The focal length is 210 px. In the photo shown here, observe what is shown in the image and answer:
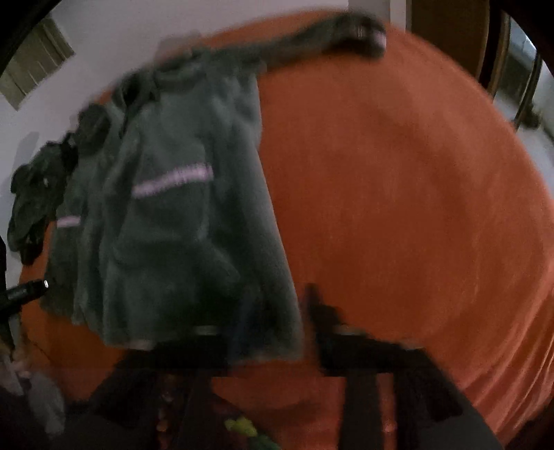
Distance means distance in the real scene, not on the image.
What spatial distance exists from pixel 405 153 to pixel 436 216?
6.6 centimetres

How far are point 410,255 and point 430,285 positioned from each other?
2.7cm

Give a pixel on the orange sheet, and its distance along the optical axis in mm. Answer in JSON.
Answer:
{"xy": [416, 194], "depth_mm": 144}

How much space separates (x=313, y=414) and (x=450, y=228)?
16.9cm

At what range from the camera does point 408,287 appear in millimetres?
122

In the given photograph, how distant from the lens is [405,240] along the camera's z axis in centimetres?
13.4

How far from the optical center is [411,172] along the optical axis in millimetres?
152

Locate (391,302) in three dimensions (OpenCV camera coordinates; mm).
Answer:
(77, 46, 122)

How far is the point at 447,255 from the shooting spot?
0.396ft

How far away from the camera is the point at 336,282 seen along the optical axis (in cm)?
13.5

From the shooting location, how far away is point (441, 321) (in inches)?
4.25

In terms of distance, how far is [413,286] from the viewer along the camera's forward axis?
121mm

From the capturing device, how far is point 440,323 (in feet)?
0.353

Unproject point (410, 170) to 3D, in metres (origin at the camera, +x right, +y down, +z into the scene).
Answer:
(0.117, -0.054, 0.152)

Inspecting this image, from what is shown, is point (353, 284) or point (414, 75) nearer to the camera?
point (353, 284)

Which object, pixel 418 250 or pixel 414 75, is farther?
pixel 414 75
